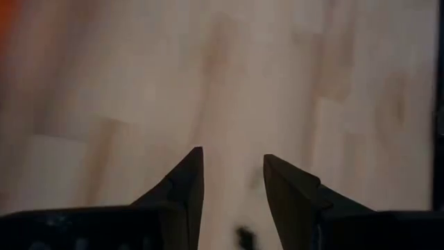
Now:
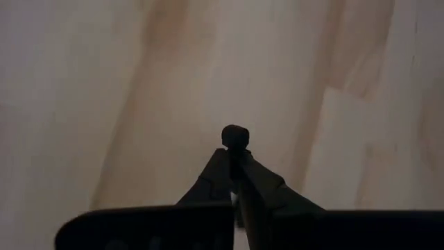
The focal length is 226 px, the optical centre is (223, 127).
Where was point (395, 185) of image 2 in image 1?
[367, 158]
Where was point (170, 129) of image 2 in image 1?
[227, 131]
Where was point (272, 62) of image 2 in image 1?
[285, 83]
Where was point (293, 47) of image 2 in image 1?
[297, 72]
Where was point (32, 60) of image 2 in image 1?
[138, 91]
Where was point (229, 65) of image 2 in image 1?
[260, 87]
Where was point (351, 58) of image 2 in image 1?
[334, 77]
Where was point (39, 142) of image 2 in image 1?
[148, 145]
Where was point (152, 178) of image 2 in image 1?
[220, 164]
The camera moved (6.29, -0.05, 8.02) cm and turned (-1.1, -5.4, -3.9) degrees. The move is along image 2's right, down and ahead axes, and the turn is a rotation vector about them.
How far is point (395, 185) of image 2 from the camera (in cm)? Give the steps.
Match in image 1: (367, 158)
Lens distortion: small
Corrected for the turn = (367, 158) rotated by (1.1, 5.4, 3.9) degrees = (396, 167)
Parallax in y = 167 − 185 = -18 px
Pixels from centre = 167 − 127 = 40 px
Depth = (focal length × move down − pixels from centre × move ahead) / parallax = (226 × (-0.05) − 40 × 8.02) / (-18) = (-11.3 − 320.8) / (-18) = -332.1 / (-18) = 18.5 cm
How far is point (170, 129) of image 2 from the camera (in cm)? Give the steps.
Match in image 1: (227, 131)
Lens distortion: small
Corrected for the turn = (227, 131) rotated by (1.1, 5.4, 3.9) degrees = (248, 128)
Parallax in x = 248 − 170 = 78 px
Pixels from centre = 248 − 223 = 25 px
Depth = (focal length × move right − pixels from centre × move ahead) / parallax = (226 × 6.29 − 25 × 8.02) / 78 = (1421.54 − 200.5) / 78 = 1221.04 / 78 = 15.7 cm
